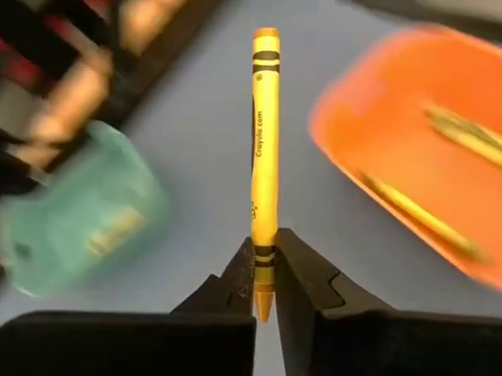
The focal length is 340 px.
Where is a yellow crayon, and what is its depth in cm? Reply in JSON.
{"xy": [267, 40], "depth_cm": 9.1}
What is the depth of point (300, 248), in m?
0.091
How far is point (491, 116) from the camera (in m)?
0.215
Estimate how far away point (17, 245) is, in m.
0.326
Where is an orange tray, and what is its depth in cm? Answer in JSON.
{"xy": [432, 66], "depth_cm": 22.4}
